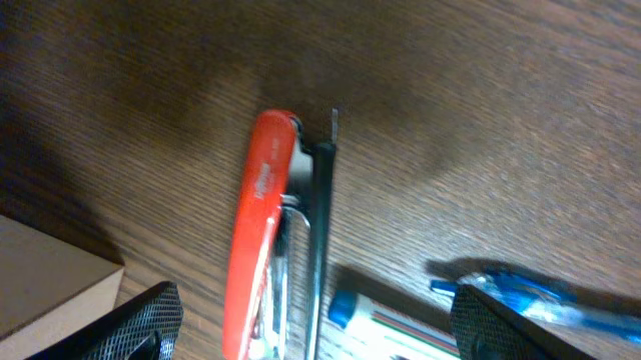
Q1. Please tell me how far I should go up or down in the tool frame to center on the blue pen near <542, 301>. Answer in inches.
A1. down 1.0 in

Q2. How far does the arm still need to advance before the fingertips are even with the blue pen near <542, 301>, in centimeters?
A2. 2.3 cm

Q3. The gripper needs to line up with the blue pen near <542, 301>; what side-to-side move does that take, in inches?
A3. right 3.4 in

